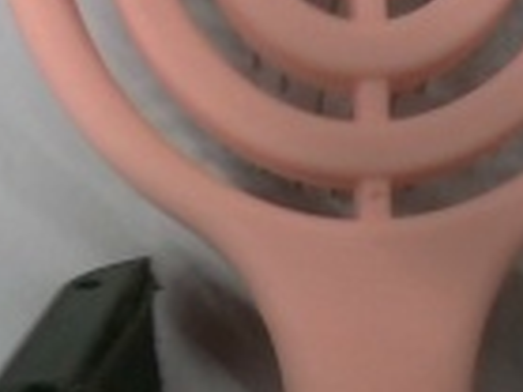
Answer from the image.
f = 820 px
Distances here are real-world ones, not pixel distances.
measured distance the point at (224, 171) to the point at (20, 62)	0.032 m
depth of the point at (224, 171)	0.110 m
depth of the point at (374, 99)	0.083 m
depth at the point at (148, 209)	0.110 m
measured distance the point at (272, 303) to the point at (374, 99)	0.023 m
